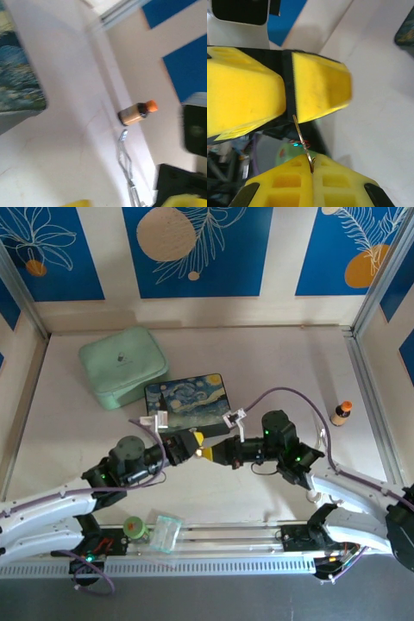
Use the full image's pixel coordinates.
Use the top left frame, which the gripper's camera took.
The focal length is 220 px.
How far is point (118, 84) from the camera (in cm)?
66.5
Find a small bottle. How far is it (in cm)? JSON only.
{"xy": [136, 113], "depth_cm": 55.0}
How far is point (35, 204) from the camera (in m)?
0.278
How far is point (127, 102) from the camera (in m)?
0.673
